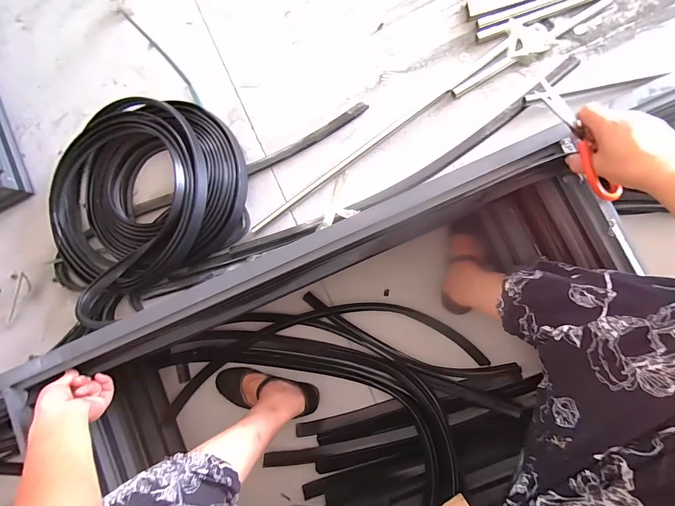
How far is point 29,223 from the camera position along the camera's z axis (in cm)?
74.9

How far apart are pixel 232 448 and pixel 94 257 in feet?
2.093

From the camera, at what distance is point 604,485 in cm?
26.9

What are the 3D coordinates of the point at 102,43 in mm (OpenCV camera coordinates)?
(-653, -581, 844)

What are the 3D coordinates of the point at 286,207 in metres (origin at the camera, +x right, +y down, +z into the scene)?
(-0.132, -0.119, 0.785)

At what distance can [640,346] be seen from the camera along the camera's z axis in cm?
27.3

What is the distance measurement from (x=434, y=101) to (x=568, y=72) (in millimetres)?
316

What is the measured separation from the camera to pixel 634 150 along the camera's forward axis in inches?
13.27

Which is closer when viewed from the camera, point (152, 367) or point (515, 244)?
point (515, 244)

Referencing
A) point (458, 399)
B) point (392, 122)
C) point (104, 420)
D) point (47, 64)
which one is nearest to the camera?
point (104, 420)

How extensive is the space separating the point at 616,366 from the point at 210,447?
0.537 meters

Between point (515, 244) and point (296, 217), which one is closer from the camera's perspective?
point (515, 244)

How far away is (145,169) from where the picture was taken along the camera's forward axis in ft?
2.746

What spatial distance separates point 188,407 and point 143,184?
0.614 meters

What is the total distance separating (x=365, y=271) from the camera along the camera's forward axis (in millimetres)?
784

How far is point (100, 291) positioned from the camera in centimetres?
75.3

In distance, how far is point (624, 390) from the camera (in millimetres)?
274

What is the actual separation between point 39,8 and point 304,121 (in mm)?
847

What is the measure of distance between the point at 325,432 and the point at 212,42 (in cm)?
106.0

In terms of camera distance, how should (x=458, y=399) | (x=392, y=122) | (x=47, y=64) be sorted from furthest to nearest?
(x=47, y=64)
(x=392, y=122)
(x=458, y=399)

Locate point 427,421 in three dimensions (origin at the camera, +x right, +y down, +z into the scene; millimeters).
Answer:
(197, 371, 667)

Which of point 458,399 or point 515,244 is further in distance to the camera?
point 458,399

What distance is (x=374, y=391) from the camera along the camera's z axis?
739 mm
